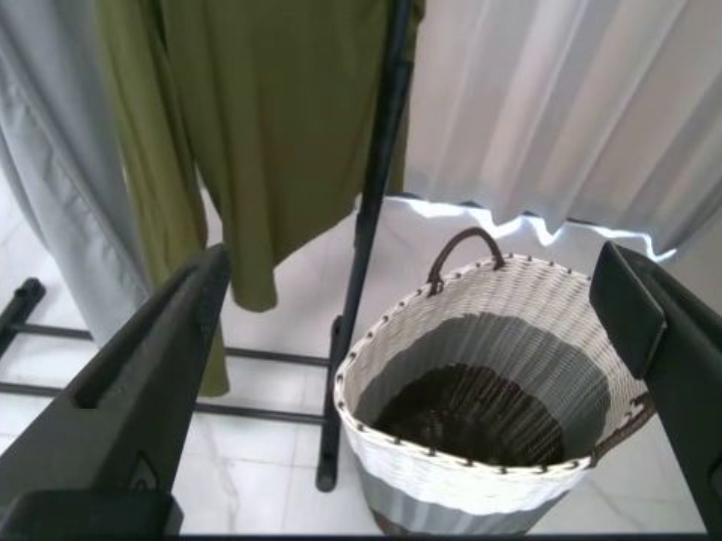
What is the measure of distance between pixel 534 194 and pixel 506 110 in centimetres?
32.6

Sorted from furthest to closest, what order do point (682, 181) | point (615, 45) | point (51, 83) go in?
point (682, 181), point (615, 45), point (51, 83)

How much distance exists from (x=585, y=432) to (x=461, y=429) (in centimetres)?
26.0

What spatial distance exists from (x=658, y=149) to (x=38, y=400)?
166.6cm

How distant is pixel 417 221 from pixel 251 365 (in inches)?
28.65

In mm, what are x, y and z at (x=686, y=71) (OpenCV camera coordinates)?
(821, -503, 1180)

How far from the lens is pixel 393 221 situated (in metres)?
1.52

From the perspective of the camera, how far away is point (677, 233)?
1.51m

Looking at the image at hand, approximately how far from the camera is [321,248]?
4.552ft

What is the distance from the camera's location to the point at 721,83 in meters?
1.20

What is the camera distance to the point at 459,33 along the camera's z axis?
1.15 metres

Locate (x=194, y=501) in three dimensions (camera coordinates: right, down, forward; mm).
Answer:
(-305, 422, 886)

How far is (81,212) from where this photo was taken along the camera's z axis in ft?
1.67

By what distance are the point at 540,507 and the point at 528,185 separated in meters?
1.07

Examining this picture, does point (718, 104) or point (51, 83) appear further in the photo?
point (718, 104)

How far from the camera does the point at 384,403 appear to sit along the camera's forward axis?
85.8 centimetres

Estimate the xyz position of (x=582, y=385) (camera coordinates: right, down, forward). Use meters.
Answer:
(0.411, 0.213, 0.881)

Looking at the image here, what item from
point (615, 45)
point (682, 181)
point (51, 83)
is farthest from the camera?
point (682, 181)

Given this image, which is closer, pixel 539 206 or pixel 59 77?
pixel 59 77

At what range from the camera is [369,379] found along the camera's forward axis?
28.07 inches

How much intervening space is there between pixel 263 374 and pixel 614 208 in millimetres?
1203

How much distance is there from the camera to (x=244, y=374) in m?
1.07

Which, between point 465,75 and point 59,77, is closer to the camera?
point 59,77
